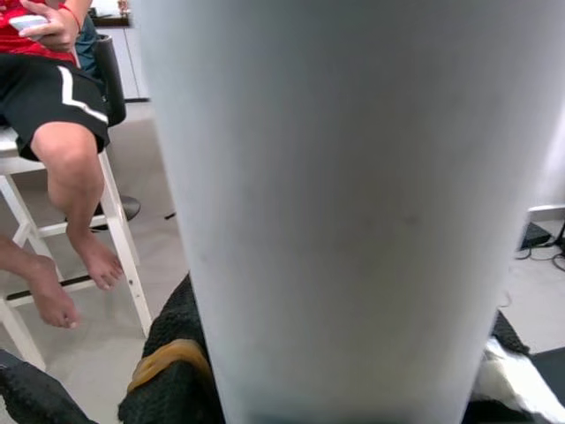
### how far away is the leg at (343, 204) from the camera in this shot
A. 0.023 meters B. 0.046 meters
B

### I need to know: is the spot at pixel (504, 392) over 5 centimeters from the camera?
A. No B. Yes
B

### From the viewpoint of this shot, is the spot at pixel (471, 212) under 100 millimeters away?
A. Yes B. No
A

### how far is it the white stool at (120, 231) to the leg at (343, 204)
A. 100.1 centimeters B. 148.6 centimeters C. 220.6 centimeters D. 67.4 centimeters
A

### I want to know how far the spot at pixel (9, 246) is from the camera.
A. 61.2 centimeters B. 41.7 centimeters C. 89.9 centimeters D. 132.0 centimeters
C

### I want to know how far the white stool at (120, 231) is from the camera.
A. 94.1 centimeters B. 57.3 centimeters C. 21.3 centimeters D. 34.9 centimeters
A

